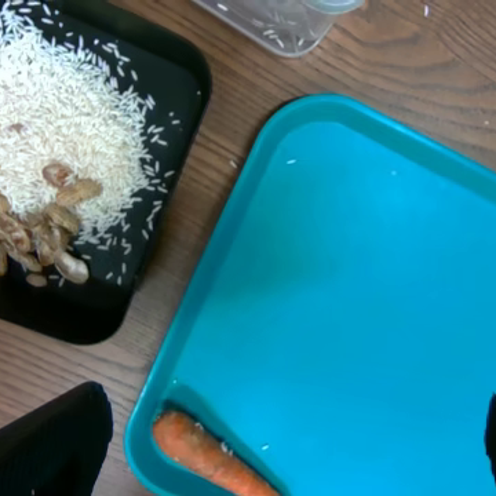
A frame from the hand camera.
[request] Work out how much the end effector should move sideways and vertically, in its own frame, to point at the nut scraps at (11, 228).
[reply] 17.9 centimeters to the left, 3.7 centimeters down
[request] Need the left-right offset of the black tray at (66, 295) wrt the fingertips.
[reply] 15.4 centimeters to the left
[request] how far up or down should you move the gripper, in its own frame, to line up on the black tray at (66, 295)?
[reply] 8.4 centimeters down
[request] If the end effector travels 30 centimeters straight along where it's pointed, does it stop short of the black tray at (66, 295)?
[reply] nope
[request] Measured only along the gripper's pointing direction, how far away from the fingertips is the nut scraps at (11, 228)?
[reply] about 18.3 centimeters
